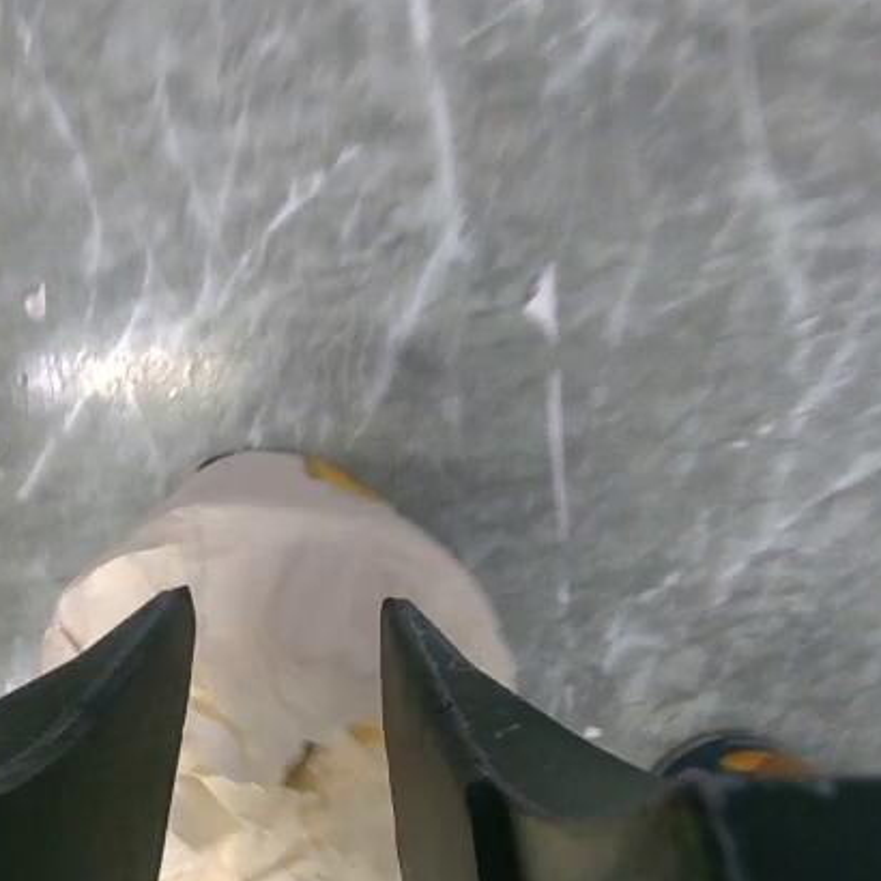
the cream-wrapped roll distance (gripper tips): 7.3 cm.
